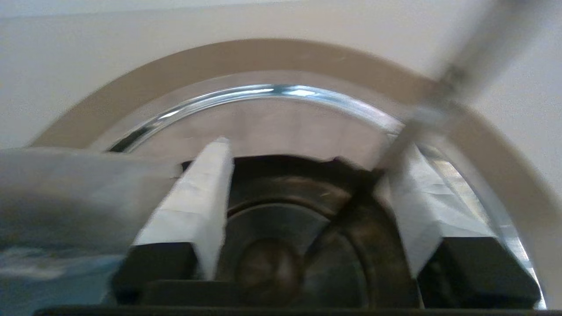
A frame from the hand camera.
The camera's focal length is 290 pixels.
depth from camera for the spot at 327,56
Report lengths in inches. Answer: About 8.1 in
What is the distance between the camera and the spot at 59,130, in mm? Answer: About 174 mm
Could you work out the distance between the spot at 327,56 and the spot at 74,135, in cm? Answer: About 17.3 cm
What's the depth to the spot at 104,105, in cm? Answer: About 18.2 cm
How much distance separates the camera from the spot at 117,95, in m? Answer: About 0.186 m
